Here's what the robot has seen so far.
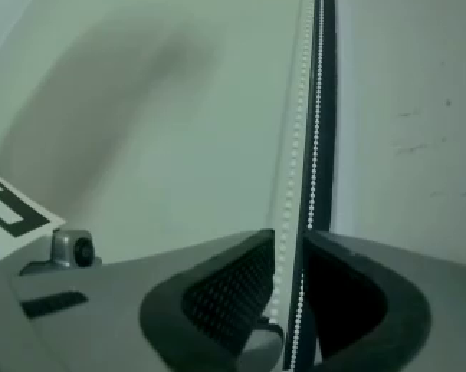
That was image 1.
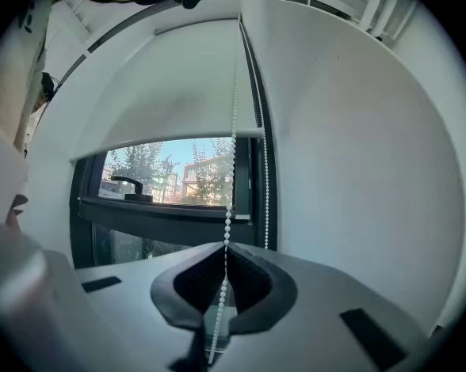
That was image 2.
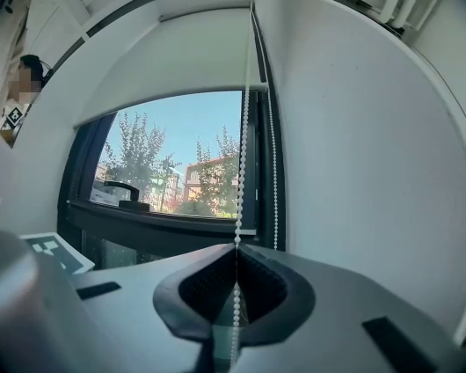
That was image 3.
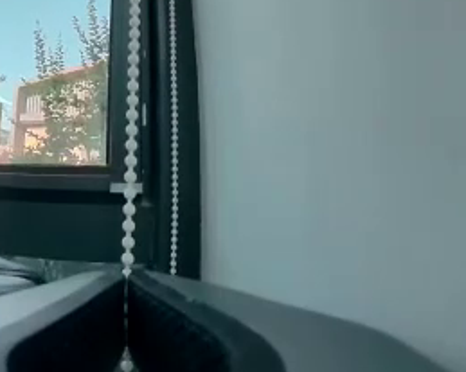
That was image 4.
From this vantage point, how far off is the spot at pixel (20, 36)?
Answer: The camera is 0.23 m from the spot at pixel (20, 36).
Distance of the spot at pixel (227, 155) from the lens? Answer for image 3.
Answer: Roughly 0.34 m from the viewpoint.
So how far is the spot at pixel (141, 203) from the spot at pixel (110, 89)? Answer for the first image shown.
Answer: approx 0.15 m
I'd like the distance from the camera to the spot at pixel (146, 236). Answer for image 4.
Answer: About 0.27 m.
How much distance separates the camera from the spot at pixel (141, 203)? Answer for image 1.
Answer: 0.23 m.
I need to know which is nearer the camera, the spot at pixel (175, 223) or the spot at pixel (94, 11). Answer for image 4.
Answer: Going with the spot at pixel (175, 223).
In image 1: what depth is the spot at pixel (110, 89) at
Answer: Somewhere near 0.25 m.
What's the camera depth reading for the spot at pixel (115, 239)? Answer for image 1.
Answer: I'd estimate 0.23 m.
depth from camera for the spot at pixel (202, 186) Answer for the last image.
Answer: The spot at pixel (202, 186) sits about 0.23 m away.
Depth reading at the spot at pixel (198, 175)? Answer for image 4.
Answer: Depth: 0.23 m.
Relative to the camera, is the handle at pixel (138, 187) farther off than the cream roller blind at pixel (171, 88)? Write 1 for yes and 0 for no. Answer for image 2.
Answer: 1
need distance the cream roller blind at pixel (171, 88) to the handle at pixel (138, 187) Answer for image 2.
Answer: Just about 0.32 m.
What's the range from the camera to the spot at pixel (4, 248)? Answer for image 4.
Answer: The depth is 0.22 m.
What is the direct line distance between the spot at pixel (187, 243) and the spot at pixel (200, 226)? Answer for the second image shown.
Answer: Approximately 0.06 m.
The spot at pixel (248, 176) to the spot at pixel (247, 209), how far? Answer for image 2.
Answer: Looks like 0.07 m.
